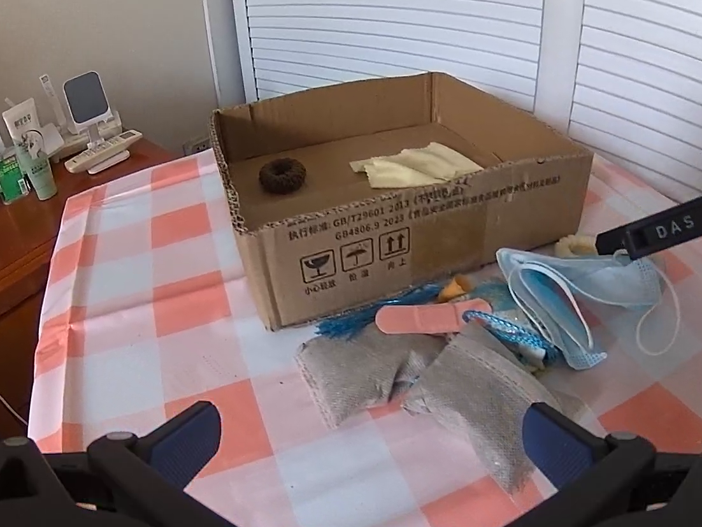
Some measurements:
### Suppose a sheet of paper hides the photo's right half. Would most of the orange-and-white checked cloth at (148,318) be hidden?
no

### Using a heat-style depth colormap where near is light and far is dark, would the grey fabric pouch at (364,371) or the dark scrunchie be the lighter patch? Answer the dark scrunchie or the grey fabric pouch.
the grey fabric pouch

